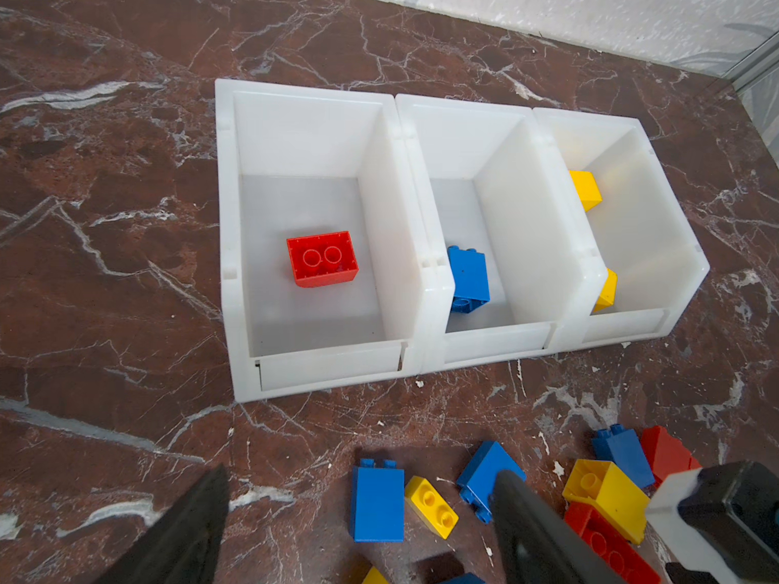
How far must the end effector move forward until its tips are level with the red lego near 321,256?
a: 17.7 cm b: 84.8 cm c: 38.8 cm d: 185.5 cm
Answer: a
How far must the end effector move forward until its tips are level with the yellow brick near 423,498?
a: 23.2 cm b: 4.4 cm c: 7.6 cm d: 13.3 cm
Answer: c
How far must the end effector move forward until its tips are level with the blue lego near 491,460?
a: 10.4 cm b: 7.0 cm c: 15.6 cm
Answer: a
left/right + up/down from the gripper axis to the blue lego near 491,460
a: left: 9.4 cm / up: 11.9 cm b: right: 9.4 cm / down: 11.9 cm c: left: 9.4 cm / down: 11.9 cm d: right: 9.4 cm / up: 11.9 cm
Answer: b
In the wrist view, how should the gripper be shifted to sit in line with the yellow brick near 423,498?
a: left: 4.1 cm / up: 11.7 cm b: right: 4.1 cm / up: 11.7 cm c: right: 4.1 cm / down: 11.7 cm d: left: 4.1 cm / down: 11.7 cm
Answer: c
